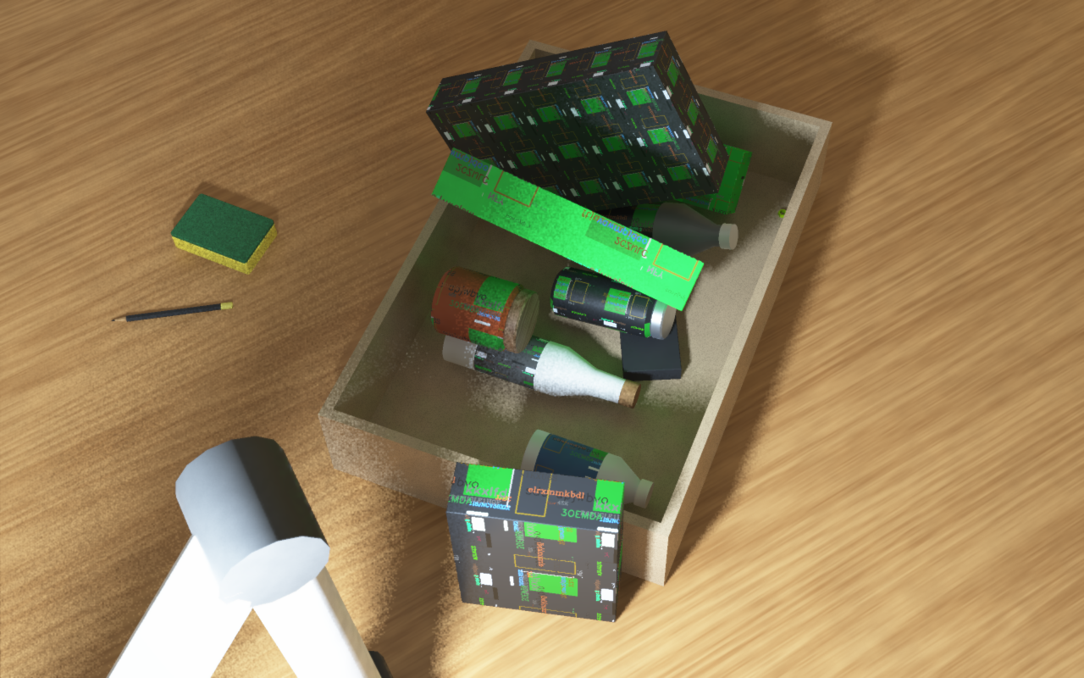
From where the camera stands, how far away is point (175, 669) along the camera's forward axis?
103.3 centimetres

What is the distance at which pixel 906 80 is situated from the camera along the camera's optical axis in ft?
6.60

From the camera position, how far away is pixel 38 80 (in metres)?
2.06

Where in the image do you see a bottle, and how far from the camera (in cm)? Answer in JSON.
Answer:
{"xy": [544, 369], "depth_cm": 170.3}

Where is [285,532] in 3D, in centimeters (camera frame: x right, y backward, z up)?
(-17.3, -100.6, -13.1)

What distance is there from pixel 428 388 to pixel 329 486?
0.548 ft

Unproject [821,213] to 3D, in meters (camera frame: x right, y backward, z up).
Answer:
(0.356, -1.888, 0.159)

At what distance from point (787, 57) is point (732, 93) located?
0.10 meters

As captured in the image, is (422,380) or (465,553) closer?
(465,553)

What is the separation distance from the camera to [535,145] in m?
1.72

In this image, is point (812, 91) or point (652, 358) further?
point (812, 91)

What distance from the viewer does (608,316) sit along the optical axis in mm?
1734

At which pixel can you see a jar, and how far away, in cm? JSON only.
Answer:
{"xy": [484, 310], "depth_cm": 165.1}

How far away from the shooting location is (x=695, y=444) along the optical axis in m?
1.57

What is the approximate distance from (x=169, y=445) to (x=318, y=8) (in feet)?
2.37

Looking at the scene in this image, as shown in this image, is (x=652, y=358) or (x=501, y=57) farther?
(x=501, y=57)

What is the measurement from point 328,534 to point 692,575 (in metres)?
0.41

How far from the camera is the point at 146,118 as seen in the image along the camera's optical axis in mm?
2012

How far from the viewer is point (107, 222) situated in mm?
1914
